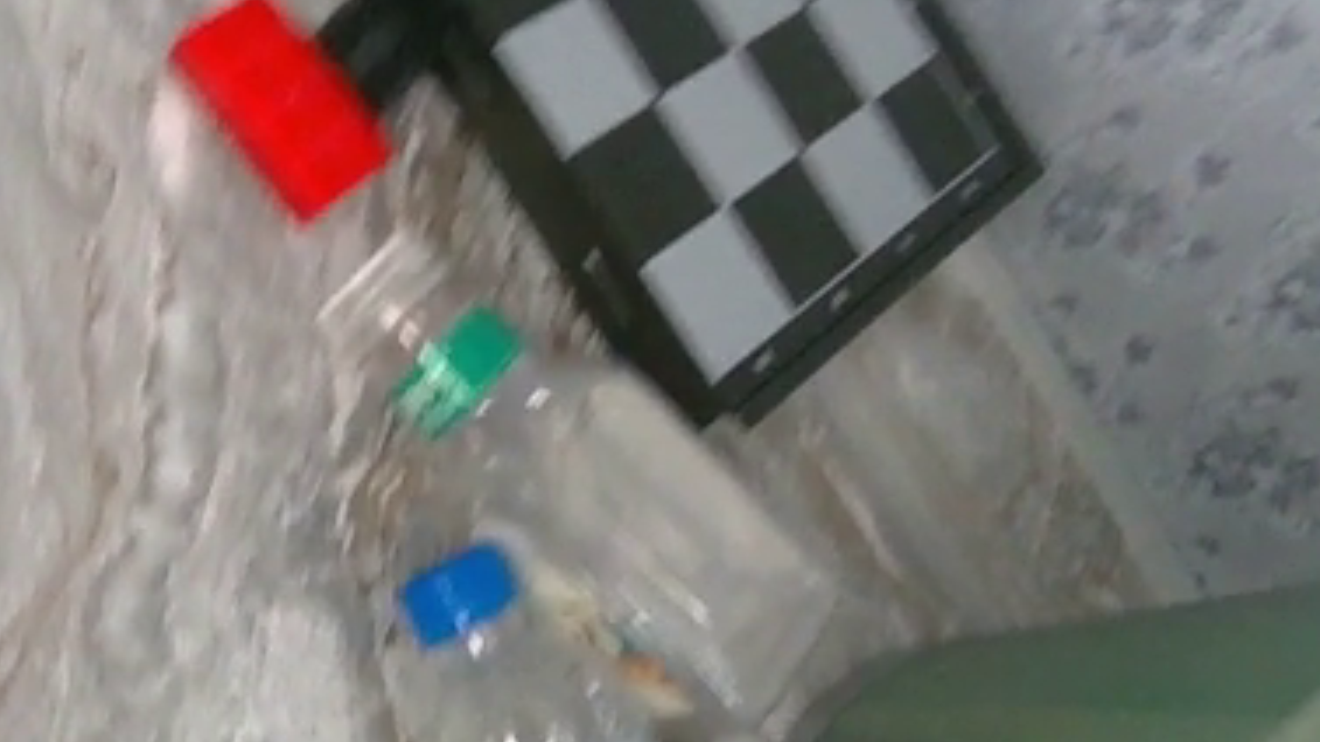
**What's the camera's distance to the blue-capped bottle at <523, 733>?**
13.9 inches

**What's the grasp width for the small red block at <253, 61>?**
1.4 inches

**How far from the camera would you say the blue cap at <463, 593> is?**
14.2 inches

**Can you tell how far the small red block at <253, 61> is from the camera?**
15.3 inches

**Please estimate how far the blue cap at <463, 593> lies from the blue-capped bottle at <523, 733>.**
1.5 inches

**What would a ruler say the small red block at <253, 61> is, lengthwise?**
2.4 inches

